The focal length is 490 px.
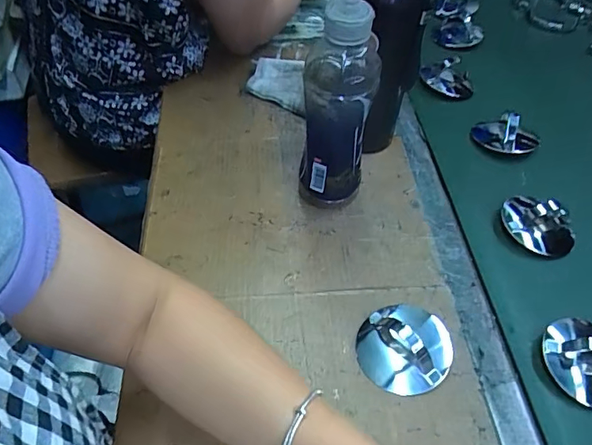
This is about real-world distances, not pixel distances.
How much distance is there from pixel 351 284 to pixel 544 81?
52.0cm

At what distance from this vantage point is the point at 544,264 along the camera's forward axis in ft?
1.704

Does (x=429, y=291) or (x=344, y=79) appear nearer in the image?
(x=344, y=79)

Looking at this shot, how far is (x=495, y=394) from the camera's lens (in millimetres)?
420

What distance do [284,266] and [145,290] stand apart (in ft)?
0.691

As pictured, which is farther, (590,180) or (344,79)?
(590,180)

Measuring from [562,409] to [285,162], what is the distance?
1.290 feet

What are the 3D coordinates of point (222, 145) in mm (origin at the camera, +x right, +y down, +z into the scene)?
(-94, -99, 638)

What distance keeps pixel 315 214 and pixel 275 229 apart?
0.164 feet

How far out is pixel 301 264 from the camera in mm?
509

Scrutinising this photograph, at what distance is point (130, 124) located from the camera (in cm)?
74.8

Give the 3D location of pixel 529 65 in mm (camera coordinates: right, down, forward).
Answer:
(375, -251, 808)

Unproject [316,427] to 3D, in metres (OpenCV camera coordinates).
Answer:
(0.013, 0.128, 0.296)

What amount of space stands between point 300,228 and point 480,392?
0.245m

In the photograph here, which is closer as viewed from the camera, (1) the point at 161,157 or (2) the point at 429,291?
(2) the point at 429,291

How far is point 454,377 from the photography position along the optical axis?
429mm

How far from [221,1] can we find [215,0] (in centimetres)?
1.1

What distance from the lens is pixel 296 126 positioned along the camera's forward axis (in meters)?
0.658

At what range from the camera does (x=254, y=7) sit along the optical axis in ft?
2.569

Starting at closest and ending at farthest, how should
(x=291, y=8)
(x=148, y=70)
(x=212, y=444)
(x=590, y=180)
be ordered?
1. (x=212, y=444)
2. (x=590, y=180)
3. (x=148, y=70)
4. (x=291, y=8)

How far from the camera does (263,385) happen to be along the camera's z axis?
0.311 m

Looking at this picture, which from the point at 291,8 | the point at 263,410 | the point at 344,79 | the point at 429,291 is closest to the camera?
the point at 263,410

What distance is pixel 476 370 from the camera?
43.2 centimetres
